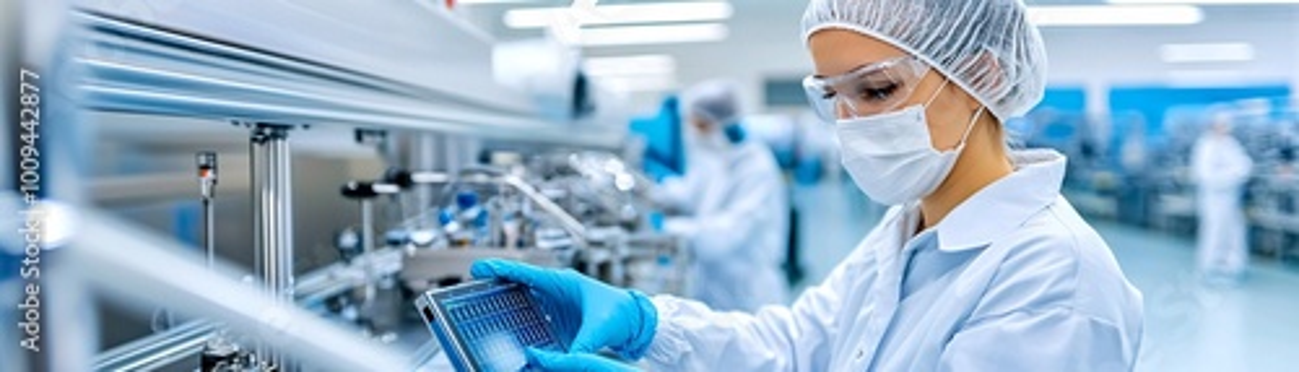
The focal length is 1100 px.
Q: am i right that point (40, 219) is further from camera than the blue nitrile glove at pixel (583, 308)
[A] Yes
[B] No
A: [B] No
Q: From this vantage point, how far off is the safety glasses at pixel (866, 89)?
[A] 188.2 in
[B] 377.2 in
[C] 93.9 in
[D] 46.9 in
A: [D] 46.9 in
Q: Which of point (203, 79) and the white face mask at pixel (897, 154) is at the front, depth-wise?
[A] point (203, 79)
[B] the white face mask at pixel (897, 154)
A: [A] point (203, 79)
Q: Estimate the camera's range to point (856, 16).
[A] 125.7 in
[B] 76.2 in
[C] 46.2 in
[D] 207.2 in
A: [C] 46.2 in
